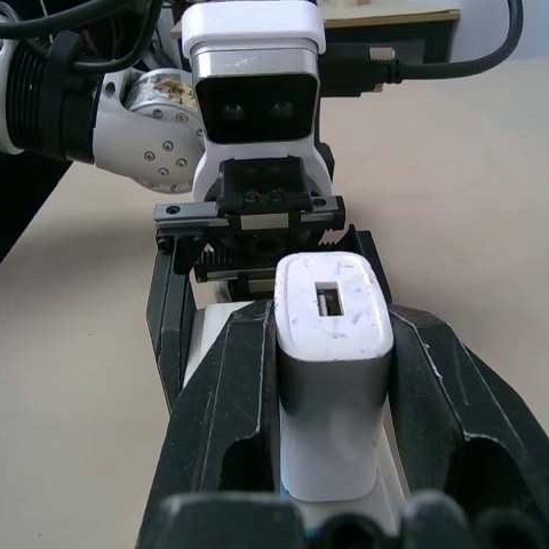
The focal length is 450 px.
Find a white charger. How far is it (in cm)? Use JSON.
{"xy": [333, 378], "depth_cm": 8.2}
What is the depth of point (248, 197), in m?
0.165
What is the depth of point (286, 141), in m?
0.176
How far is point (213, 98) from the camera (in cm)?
14.6
